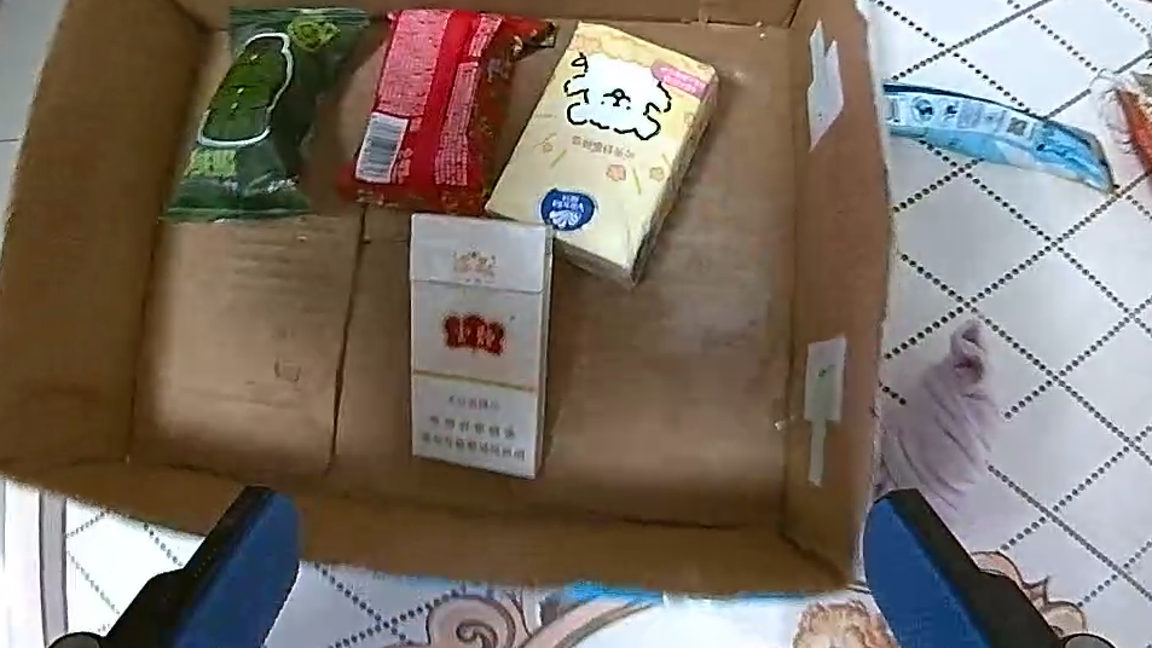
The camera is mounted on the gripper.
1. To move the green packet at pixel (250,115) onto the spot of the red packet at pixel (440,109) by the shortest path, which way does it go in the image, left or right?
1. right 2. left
1. right
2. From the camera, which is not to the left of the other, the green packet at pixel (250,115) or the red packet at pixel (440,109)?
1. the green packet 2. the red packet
2. the red packet
